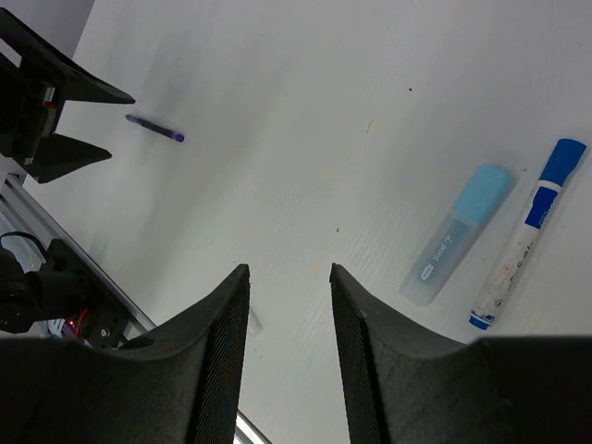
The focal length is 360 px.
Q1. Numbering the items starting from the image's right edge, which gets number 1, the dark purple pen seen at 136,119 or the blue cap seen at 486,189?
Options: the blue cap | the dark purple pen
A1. the blue cap

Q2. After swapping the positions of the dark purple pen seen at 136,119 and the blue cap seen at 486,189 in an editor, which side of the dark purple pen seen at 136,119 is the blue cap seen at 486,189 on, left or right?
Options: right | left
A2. left

